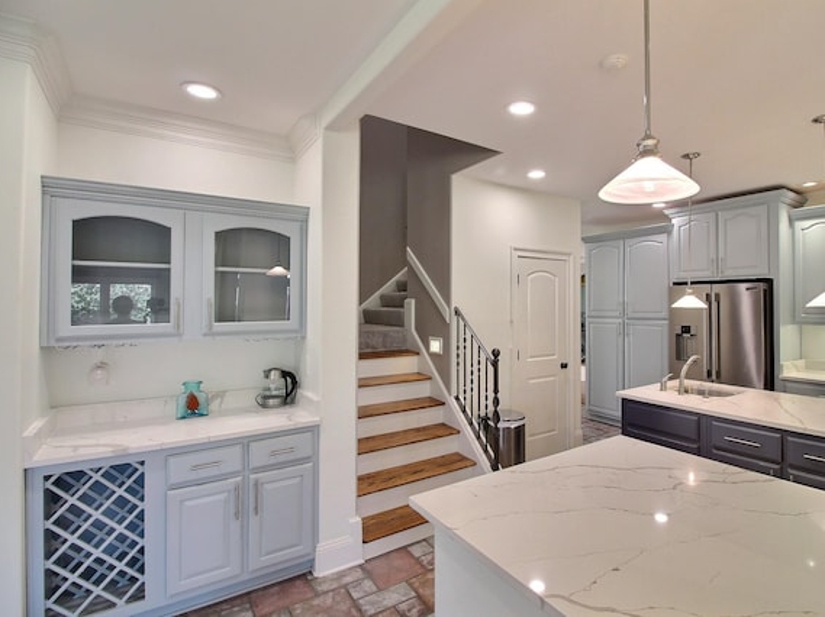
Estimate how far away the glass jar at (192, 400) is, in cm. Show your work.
Endpoints: (192, 380), (192, 417)
True span ≈ 21.6 cm
Span in pixels = 417 − 380 = 37 px
Focal length ≈ 440 px
Depth = focal length × true span ÷ span in pixels = 440 × 21.6 ÷ 37 = 256.9 cm
